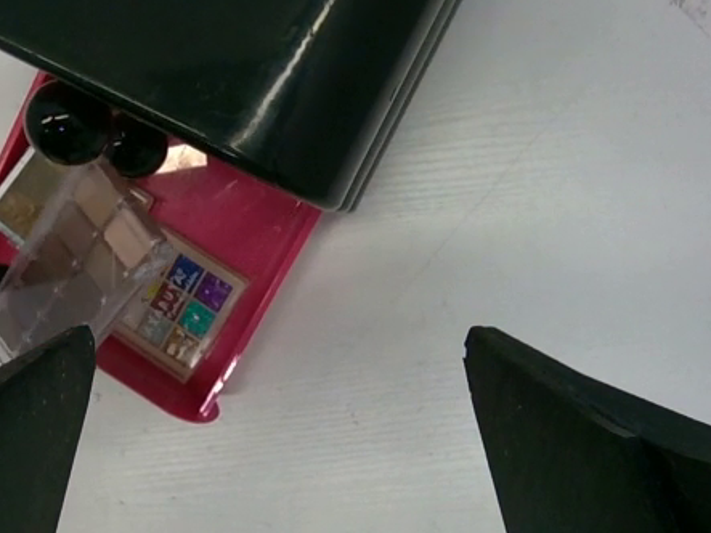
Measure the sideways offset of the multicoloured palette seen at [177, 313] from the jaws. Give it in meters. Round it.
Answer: left 0.06 meters
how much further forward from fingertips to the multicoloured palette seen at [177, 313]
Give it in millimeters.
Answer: 131 millimeters
